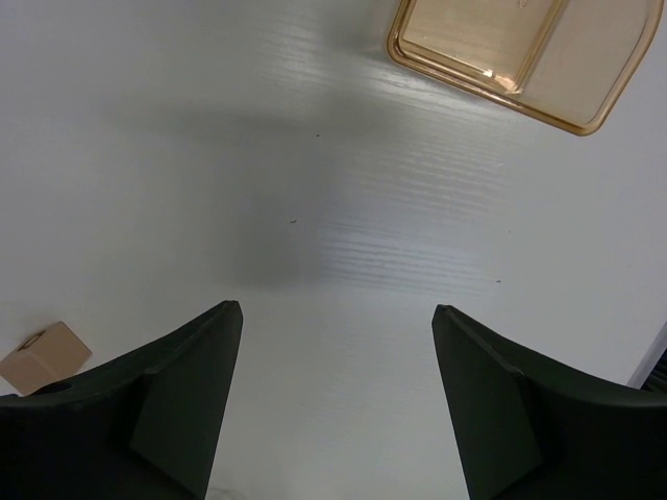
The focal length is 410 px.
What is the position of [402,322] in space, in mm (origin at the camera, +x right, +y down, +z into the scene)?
(38, 42, 255)

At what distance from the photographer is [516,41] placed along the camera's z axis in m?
0.18

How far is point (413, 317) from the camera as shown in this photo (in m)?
0.25

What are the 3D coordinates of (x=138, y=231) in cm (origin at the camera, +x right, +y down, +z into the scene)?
(-11.3, -1.3, 22.8)

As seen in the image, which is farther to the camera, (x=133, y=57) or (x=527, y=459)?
(x=133, y=57)

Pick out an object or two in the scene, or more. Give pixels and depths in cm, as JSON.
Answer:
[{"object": "amber translucent tray", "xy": [521, 52], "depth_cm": 18.7}]

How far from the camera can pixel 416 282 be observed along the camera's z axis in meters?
0.24

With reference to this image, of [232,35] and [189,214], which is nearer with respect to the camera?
[232,35]

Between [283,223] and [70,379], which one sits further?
[283,223]

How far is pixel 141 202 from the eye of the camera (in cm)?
22.0

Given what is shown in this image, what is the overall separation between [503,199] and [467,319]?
11.9 centimetres

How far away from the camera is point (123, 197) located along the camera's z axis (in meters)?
0.22

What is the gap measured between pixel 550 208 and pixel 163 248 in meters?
0.22

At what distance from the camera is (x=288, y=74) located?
0.19m

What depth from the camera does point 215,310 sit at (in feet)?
0.43

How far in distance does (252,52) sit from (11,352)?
0.23 meters

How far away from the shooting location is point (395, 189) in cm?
21.7

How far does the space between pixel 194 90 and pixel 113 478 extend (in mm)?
175
